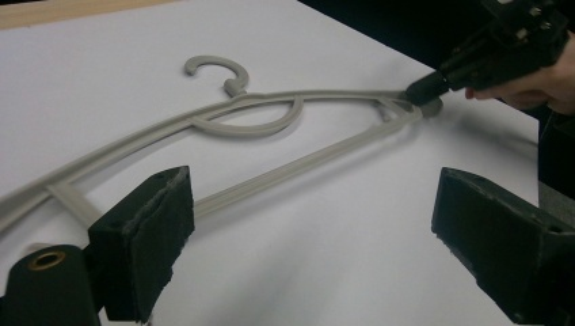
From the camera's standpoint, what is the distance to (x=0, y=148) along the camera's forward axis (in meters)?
0.192

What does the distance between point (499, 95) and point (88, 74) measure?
1.322 feet

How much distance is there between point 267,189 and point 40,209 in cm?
14.1

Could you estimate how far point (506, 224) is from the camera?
70 mm

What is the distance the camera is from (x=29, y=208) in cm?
17.0

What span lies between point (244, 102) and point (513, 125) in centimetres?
36.4

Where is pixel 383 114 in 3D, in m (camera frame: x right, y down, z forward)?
(0.110, -0.056, 0.339)

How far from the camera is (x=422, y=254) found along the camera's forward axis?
22.0cm

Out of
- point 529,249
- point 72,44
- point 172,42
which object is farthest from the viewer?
point 172,42

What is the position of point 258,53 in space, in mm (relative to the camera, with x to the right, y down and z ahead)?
(-36, -135, 362)

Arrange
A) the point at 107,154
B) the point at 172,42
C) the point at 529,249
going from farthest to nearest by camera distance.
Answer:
1. the point at 172,42
2. the point at 107,154
3. the point at 529,249

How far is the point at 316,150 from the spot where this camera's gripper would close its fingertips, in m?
0.157

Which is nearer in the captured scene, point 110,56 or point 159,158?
point 159,158

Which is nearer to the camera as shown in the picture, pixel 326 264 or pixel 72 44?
pixel 326 264

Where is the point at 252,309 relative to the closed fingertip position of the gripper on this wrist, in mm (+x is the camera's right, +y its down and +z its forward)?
(-29, 74, 51)

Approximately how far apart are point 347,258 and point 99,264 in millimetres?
167

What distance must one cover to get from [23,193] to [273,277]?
0.156 m

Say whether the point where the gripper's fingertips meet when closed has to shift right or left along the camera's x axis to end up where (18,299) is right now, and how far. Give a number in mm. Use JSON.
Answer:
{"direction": "left", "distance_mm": 56}

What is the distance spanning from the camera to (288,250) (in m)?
0.194

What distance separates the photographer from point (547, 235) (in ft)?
0.202

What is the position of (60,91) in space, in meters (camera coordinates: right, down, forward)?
(-0.186, -0.058, 0.238)

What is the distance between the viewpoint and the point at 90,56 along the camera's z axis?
0.279m

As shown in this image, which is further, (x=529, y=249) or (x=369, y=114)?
(x=369, y=114)

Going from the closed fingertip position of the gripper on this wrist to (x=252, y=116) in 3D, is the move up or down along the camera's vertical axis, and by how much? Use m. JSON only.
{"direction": "up", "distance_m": 0.052}

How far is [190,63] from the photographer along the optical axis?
1.009 feet

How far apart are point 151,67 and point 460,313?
33.2 cm

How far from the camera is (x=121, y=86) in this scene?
10.29 inches
